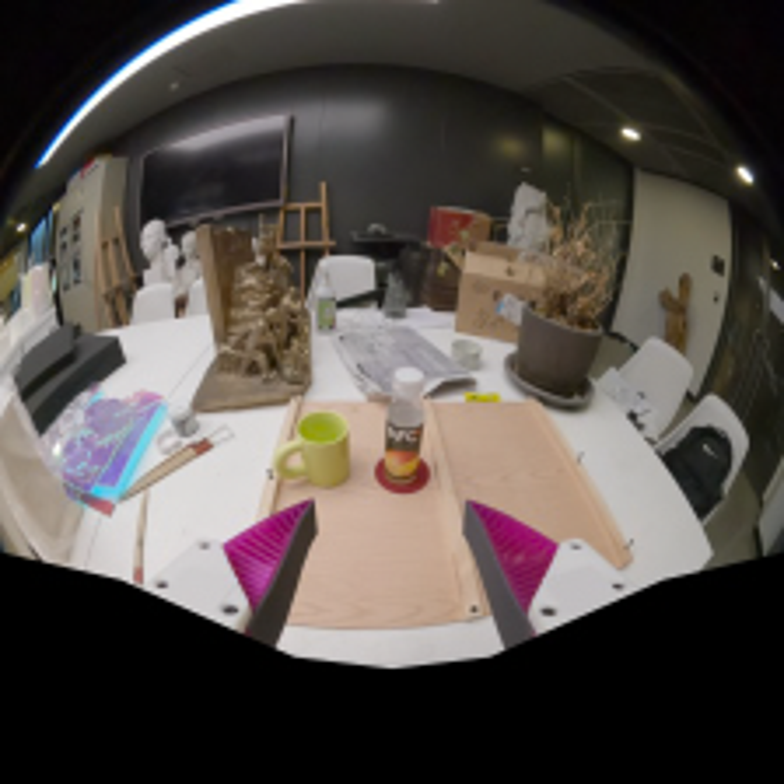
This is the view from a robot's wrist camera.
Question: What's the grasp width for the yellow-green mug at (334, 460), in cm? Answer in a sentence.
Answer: The width of the yellow-green mug at (334, 460) is 9.6cm.

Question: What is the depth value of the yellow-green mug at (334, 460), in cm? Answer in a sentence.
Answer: From the lens, the yellow-green mug at (334, 460) is about 43.0cm away.

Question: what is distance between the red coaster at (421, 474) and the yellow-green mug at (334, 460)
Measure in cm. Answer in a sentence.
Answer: A straight line from the red coaster at (421, 474) to the yellow-green mug at (334, 460) would be 15.0cm long.

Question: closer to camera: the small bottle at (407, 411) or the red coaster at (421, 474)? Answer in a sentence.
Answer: Of the red coaster at (421, 474) and the small bottle at (407, 411), the one nearer the lens is the small bottle.

